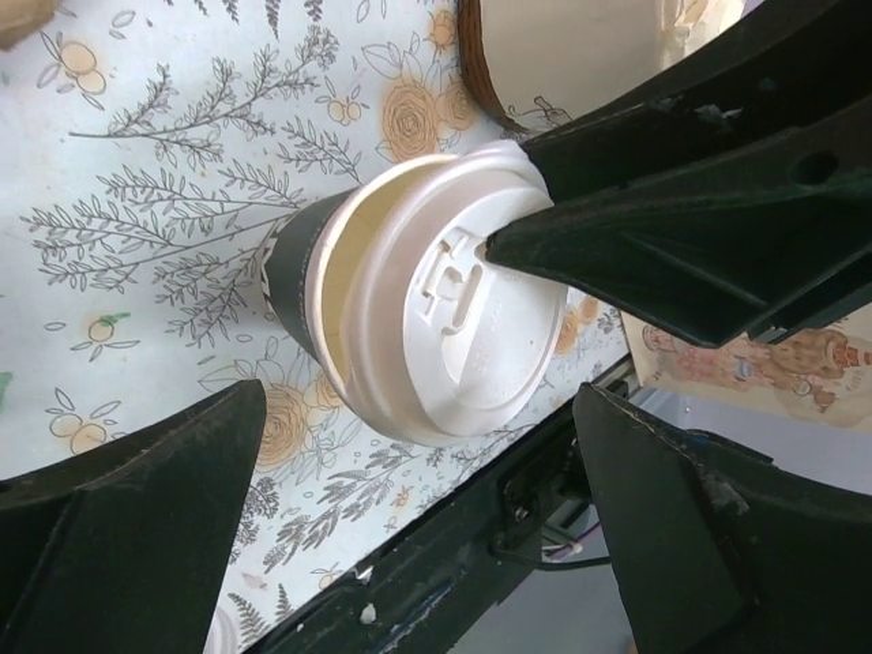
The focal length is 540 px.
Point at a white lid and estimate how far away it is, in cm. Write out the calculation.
Location: (450, 333)
Edge pixels: (412, 441), (511, 143)
Size in the image = √((511 − 412)² + (441 − 143)²) = 314 px
True size ≈ 9.3 cm
Depth = focal length × true size ÷ size in the image = 540 × 9.3 ÷ 314 = 16.0 cm
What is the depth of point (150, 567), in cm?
8.9
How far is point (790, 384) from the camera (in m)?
0.443
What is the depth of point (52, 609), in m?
0.067
